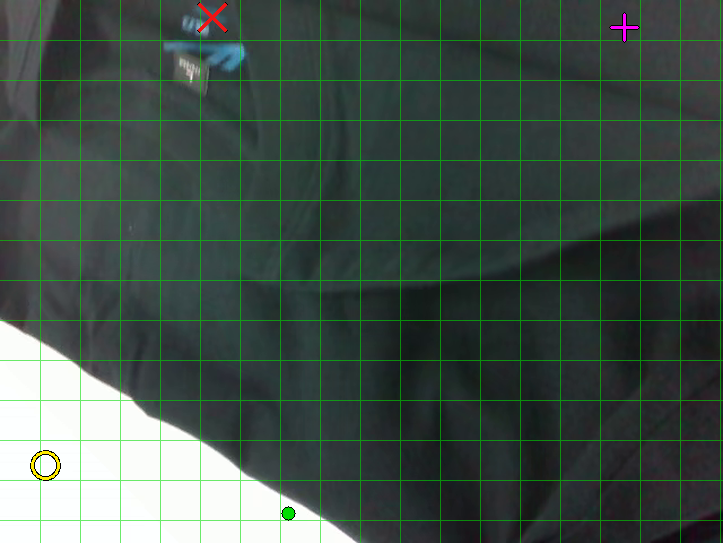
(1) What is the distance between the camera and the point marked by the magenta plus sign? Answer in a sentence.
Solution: The camera is 20.5 centimetres from the point marked by the magenta plus sign.
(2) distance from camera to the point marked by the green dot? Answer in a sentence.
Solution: That's 24.7 centimetres.
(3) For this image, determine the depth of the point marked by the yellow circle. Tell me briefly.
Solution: 32.2 centimetres, roughly.
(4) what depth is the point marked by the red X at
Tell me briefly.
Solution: Depth: 29.6 centimetres.
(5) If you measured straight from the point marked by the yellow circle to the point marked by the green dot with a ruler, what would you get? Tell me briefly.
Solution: Around 14.3 centimetres.
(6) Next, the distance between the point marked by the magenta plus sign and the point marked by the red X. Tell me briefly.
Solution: Approximately 17.3 centimetres.
